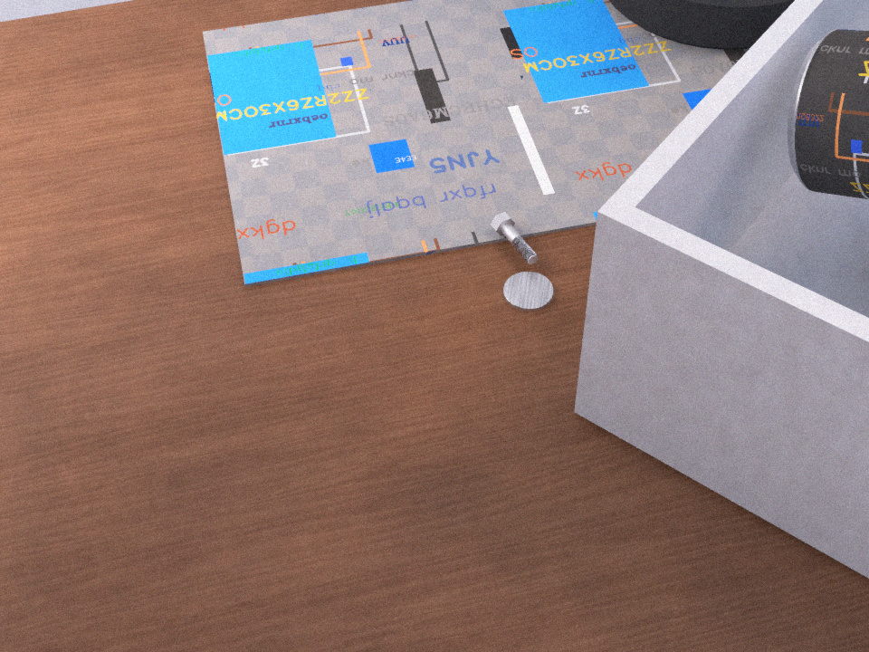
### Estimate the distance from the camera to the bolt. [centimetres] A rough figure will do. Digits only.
58

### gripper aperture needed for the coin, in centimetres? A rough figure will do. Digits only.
2

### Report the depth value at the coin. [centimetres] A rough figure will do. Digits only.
56

